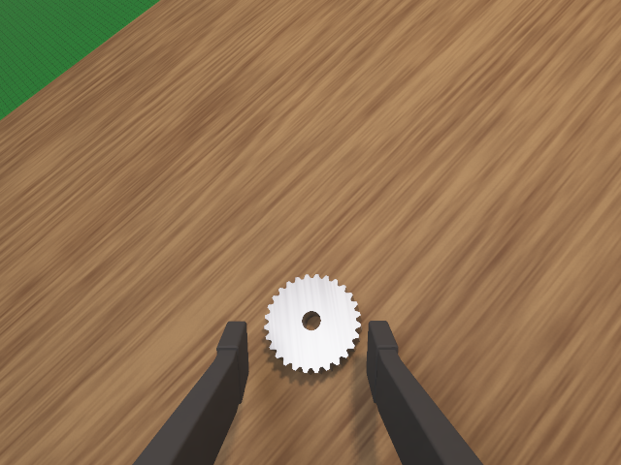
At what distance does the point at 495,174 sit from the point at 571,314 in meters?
0.076

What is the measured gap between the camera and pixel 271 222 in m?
0.204

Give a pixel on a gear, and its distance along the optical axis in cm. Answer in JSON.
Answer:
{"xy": [318, 341], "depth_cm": 16.0}

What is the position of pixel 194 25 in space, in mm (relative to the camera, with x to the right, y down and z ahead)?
(-95, -170, 297)

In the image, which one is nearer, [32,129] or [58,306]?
[58,306]

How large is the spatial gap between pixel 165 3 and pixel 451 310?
1.124 feet

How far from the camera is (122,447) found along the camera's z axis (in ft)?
0.549

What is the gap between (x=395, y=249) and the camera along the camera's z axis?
0.183 metres

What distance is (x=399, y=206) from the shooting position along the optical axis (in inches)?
7.60

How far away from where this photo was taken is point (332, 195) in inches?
8.02

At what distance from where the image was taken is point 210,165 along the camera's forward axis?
0.230 metres

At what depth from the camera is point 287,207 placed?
20.6cm

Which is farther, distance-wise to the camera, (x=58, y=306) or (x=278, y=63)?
(x=278, y=63)

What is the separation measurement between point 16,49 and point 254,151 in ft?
8.974

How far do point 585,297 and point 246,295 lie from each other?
156mm

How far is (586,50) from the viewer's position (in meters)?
0.213

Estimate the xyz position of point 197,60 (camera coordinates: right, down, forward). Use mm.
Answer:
(-87, -132, 277)

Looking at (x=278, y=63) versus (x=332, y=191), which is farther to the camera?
(x=278, y=63)
